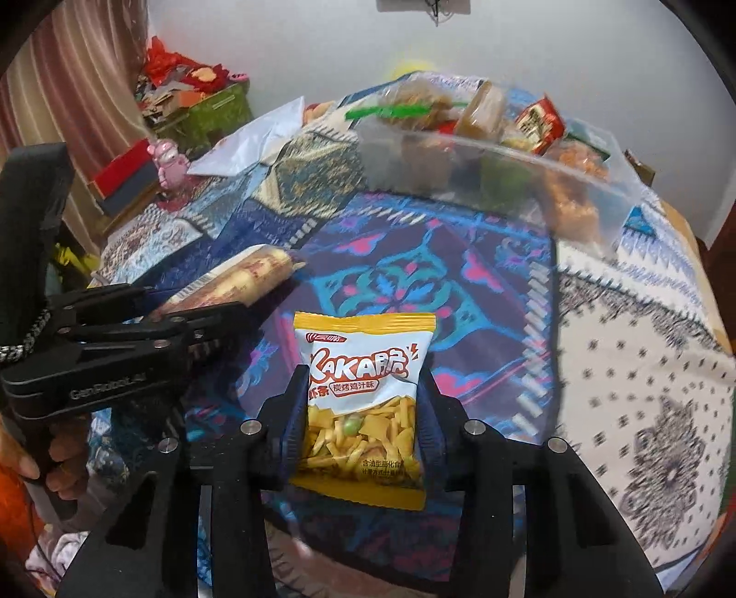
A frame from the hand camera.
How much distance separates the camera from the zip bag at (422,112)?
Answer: 0.176 metres
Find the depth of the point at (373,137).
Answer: 0.222 metres
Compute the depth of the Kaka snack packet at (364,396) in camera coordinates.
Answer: 0.102 metres
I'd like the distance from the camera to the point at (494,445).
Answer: 0.064 metres
